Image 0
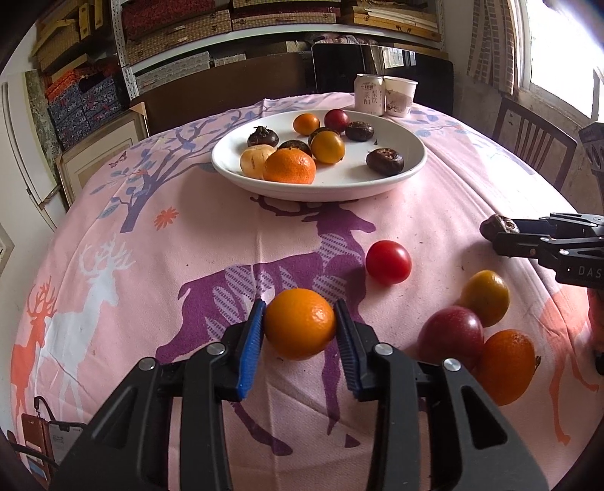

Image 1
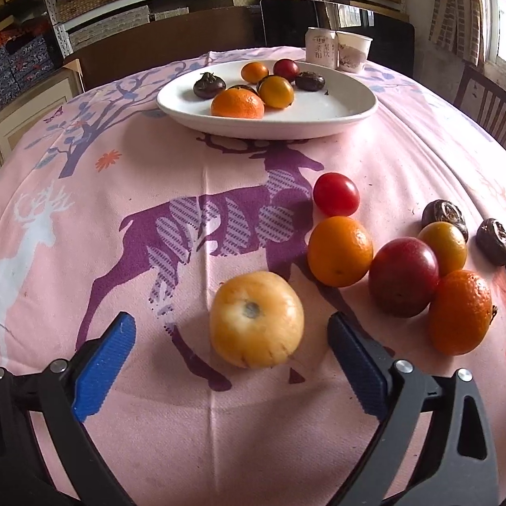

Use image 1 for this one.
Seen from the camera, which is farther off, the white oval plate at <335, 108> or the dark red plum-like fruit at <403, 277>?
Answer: That's the white oval plate.
